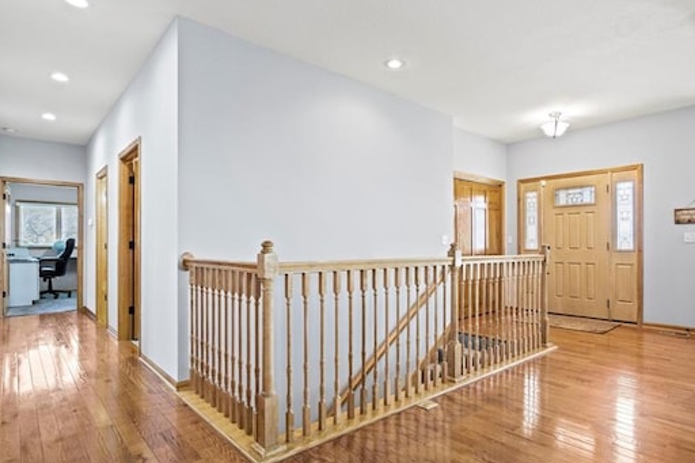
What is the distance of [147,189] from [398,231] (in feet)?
8.03

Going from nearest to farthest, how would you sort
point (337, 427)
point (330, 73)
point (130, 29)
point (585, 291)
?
point (337, 427) < point (130, 29) < point (330, 73) < point (585, 291)

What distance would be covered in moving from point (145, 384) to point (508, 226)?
17.6ft

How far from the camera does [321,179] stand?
396 centimetres

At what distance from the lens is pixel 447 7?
9.57ft

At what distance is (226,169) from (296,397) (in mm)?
1952

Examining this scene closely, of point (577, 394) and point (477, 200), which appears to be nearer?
point (577, 394)

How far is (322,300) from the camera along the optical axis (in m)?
2.13

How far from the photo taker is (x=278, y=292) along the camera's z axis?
3.50 metres

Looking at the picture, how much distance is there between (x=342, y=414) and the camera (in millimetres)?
2470

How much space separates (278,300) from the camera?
354cm

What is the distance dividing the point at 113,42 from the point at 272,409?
320 centimetres

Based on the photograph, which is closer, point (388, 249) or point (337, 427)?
point (337, 427)

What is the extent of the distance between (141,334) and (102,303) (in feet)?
6.82

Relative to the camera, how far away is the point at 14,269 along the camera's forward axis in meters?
7.52

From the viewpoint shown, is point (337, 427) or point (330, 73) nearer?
point (337, 427)

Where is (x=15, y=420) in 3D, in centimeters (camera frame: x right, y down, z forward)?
(-189, 109, 255)

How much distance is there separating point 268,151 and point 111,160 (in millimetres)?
2573

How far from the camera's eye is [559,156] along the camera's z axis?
5.97 meters

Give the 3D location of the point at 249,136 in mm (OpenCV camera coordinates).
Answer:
(-769, -748, 3483)

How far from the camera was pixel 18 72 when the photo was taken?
4394 mm

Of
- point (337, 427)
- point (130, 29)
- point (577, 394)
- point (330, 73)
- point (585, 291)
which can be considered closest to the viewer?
point (337, 427)

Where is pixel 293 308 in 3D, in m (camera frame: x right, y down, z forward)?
(-0.46, 0.68, 3.71)
